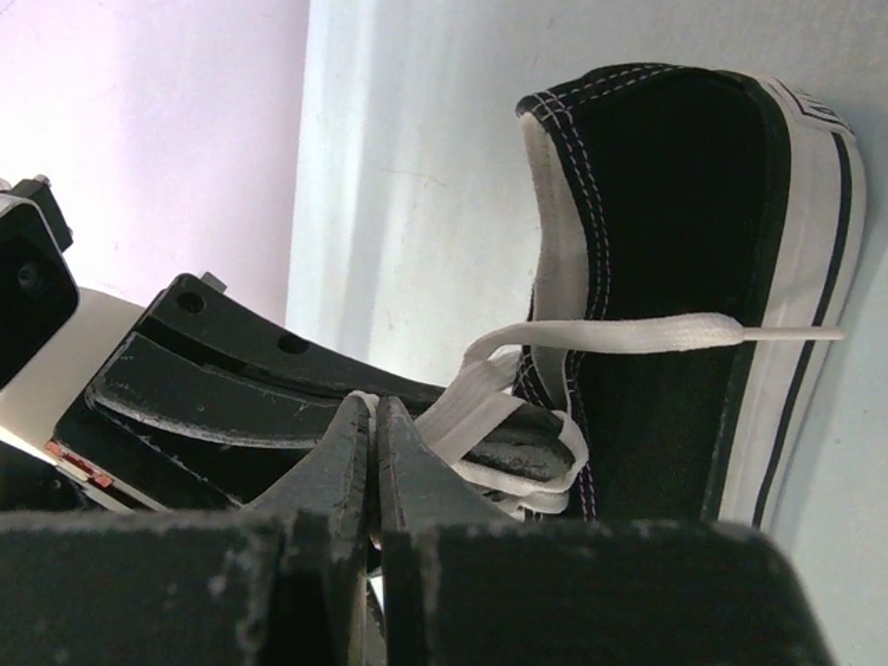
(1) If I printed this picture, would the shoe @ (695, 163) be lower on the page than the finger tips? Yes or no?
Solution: No.
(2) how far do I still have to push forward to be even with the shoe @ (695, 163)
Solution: Roughly 0.036 m ahead of the tips.
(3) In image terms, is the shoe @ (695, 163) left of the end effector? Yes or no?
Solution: no
